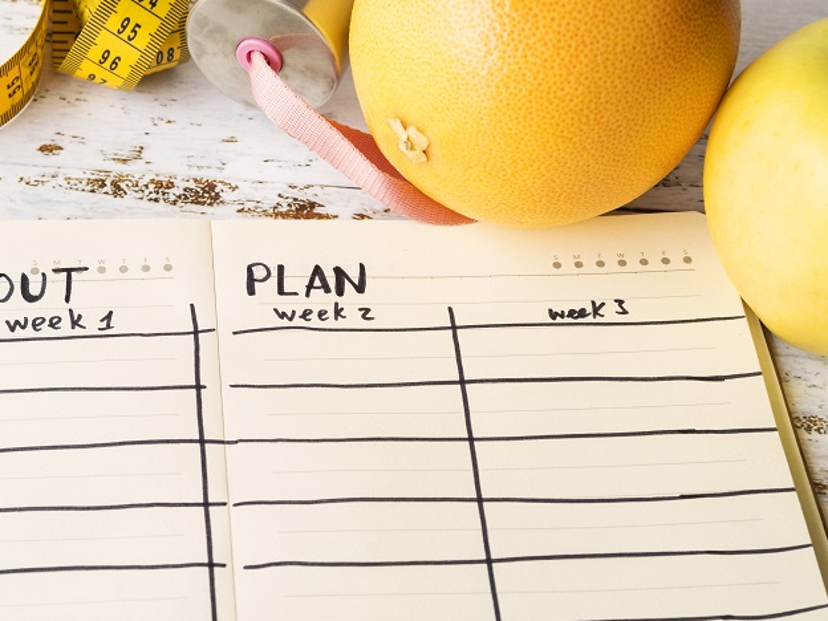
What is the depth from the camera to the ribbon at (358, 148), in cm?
50.4
